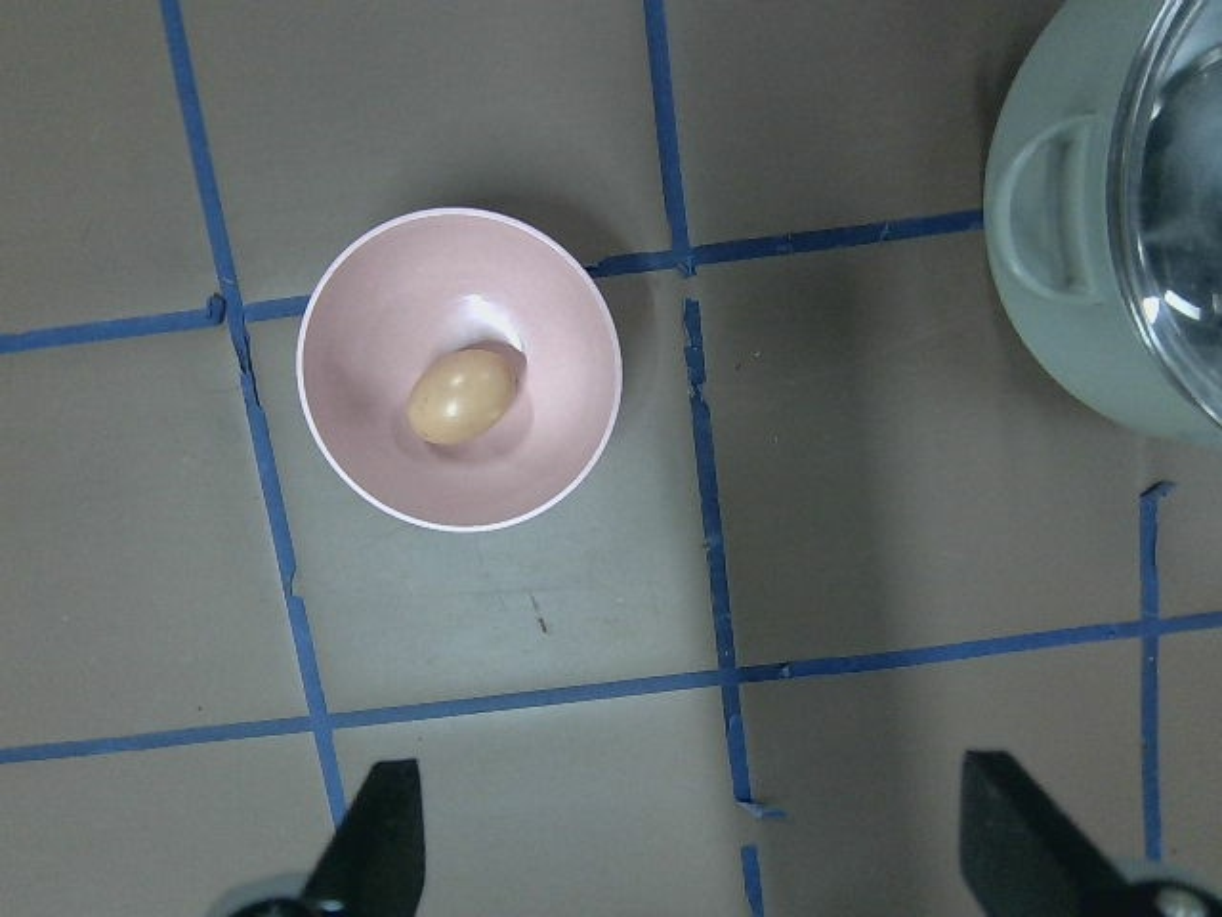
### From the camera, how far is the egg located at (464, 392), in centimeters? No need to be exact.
44 cm

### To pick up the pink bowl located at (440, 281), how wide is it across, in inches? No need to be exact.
6 in

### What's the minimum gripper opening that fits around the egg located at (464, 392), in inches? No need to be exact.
2 in

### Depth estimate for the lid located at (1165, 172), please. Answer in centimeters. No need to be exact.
40 cm

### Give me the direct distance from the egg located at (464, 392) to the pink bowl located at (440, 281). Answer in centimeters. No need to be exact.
6 cm

